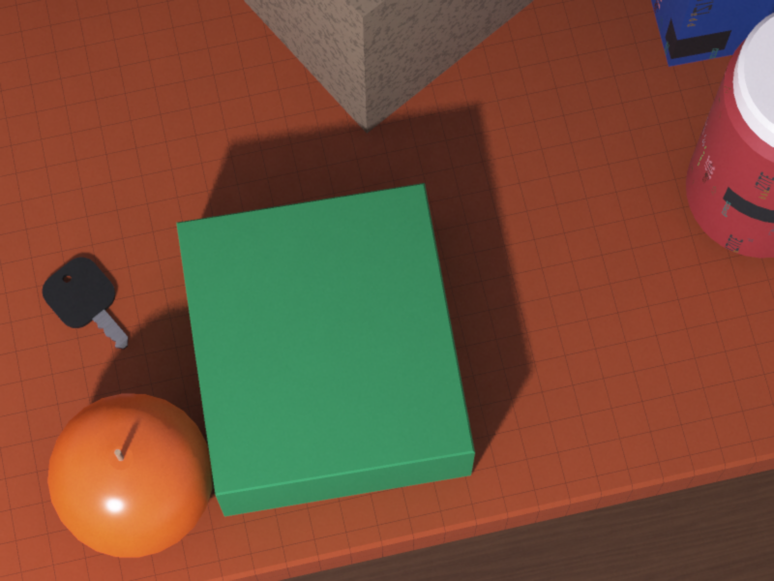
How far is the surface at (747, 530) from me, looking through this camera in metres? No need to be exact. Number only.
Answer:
1.61
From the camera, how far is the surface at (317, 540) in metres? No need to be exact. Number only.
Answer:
0.83
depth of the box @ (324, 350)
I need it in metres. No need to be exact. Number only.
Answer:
0.81
